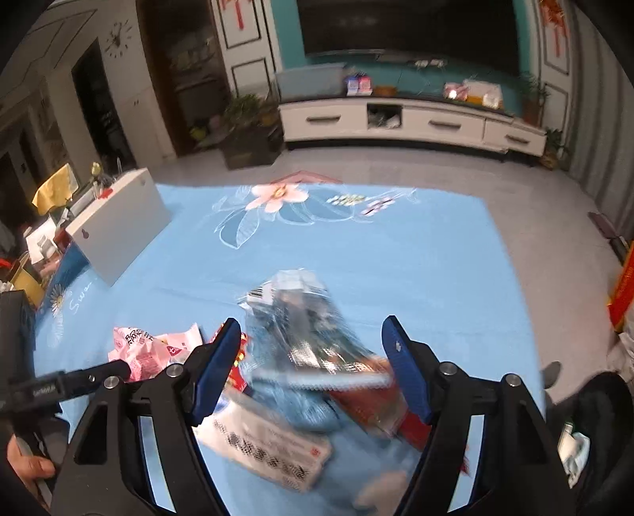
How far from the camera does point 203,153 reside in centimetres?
221.0

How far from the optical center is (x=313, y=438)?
0.132 m

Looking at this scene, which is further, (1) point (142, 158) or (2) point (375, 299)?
(1) point (142, 158)

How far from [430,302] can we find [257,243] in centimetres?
22.2

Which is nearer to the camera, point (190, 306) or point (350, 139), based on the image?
point (190, 306)

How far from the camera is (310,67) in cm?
126.6

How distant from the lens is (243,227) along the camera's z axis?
0.347 meters

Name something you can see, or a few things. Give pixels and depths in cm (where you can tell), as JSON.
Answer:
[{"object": "white packet", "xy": [274, 449], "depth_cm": 11.9}, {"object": "clear wrapper", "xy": [301, 318]}, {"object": "blue cloth", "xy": [317, 254], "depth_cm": 28.7}]

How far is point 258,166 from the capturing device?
160.1 centimetres

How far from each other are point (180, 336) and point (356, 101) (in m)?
1.596

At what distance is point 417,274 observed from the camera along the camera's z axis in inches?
9.65

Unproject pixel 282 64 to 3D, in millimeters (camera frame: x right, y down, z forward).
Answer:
(-241, -1480, 1419)

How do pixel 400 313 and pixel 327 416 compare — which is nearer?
pixel 327 416

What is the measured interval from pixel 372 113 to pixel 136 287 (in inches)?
64.24

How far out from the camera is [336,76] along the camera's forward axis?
128.5 centimetres

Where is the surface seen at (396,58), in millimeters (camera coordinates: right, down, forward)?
(582, -1414, 1220)

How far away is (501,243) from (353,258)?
0.208 metres

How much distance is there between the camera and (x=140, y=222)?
0.342 m
